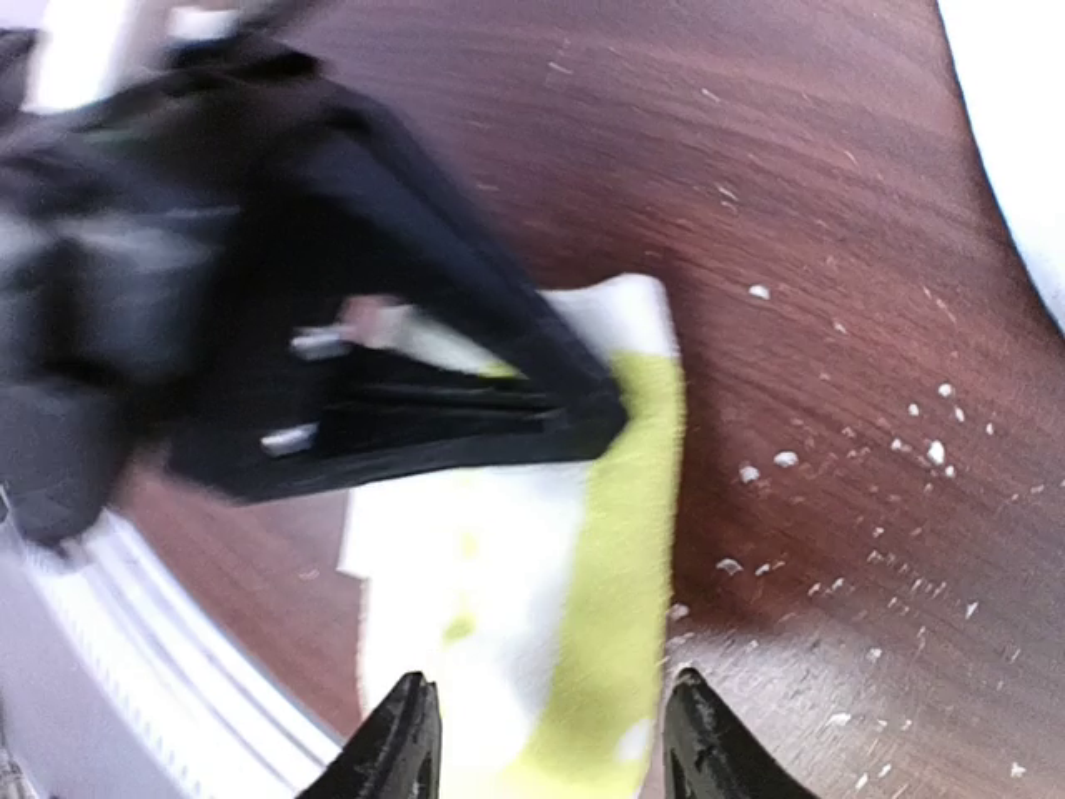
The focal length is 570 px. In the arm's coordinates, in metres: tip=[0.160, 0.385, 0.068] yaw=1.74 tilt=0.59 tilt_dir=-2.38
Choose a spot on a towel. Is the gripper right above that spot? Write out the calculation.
Towel: at (516, 578)
Where the gripper would land: (575, 667)
Error right in the picture ≈ -0.013 m
Error up in the picture ≈ 0.018 m
Picture right, in the arm's axes = (cos(yaw), sin(yaw)) = (cos(1.74), sin(1.74)) = (-0.168, 0.986)
Picture up, in the arm's axes = (-sin(yaw), cos(yaw)) = (-0.986, -0.168)
Move = error right · picture right + error up · picture up = -0.013 · (-0.168, 0.986) + 0.018 · (-0.986, -0.168) = (-0.016, -0.016) m
New position = tip + move = (0.160, 0.385) + (-0.016, -0.016) = (0.144, 0.369) m
Length of the move = √((-0.016)² + (-0.016)²) = 0.023 m
Lined up (within 0.02 m)? 0.023 ≥ 0.02, so no
